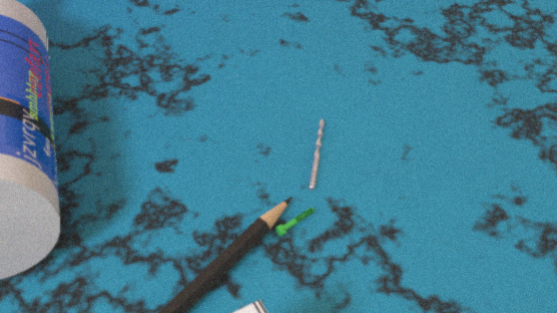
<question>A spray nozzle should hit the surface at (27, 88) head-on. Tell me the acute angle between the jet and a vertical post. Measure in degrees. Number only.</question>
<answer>54</answer>
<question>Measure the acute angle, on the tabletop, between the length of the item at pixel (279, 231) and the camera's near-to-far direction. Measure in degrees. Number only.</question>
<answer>52</answer>
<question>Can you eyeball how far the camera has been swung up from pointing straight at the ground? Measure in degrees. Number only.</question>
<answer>44</answer>
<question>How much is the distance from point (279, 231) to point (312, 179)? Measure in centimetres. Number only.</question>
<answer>3.8</answer>
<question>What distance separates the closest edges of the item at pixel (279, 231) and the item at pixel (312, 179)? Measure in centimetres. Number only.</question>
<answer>1.3</answer>
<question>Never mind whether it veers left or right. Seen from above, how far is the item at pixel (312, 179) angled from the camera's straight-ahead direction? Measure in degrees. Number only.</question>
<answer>10</answer>
